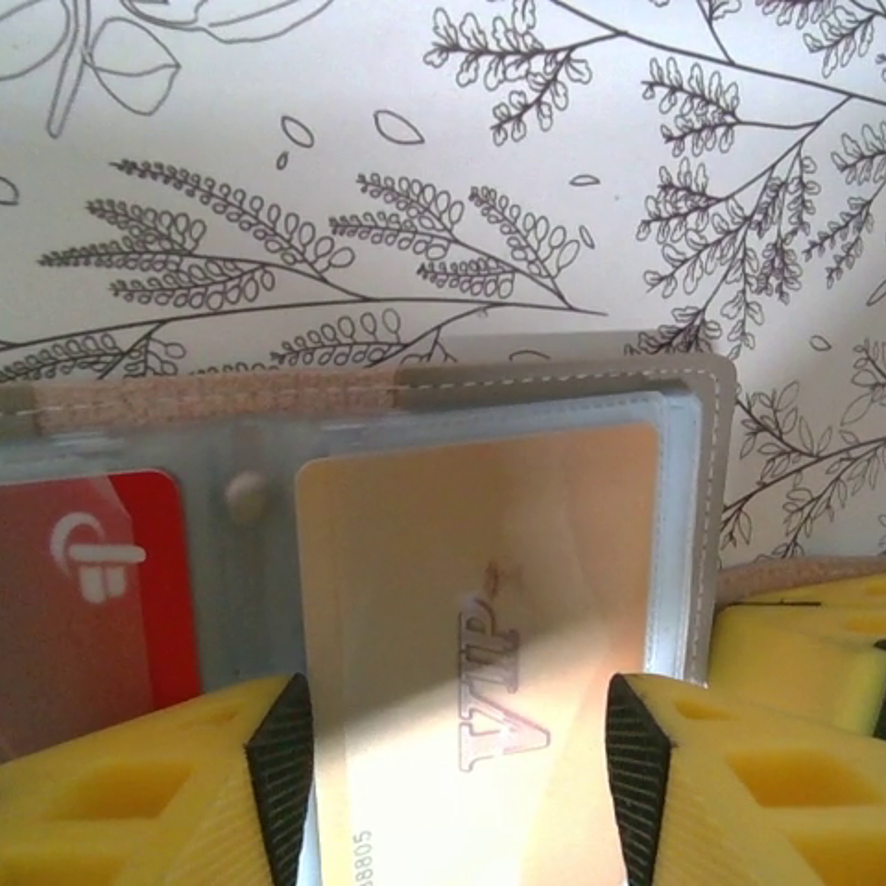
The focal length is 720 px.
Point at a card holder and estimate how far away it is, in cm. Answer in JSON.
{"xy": [194, 460], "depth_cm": 8.3}
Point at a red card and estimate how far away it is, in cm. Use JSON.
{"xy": [23, 613], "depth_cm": 7.7}
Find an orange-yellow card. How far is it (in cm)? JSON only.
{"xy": [473, 573], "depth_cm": 10.0}
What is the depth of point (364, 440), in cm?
9.0
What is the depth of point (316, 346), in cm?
9.5
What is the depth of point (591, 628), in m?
0.111
